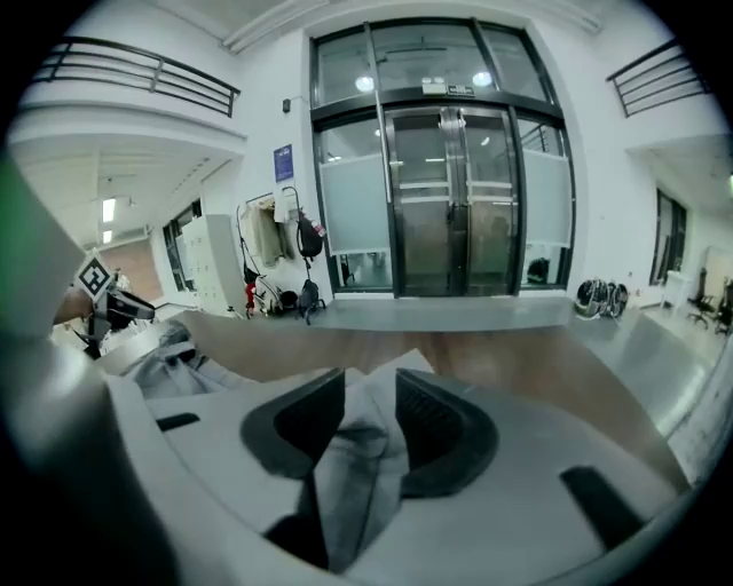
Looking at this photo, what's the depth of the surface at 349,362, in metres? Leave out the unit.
0.24

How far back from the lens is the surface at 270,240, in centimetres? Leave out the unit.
173

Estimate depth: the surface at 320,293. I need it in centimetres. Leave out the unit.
230

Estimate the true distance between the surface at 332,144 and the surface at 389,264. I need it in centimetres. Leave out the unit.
180

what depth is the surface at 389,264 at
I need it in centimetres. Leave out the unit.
228

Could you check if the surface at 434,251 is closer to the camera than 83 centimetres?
No.

